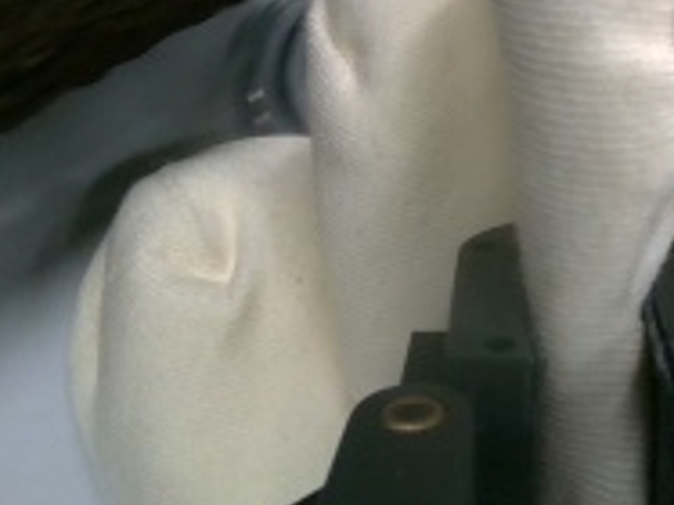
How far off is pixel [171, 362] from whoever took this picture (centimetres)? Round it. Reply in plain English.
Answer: From the viewpoint of this photo, pixel [171, 362] is 12cm away.
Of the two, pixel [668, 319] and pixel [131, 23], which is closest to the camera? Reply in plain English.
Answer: Looking at pixel [668, 319] and pixel [131, 23], what sits nearer the lens is pixel [668, 319].
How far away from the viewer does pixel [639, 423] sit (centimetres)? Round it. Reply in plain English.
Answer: Seen from the camera, pixel [639, 423] lies at a depth of 8cm.
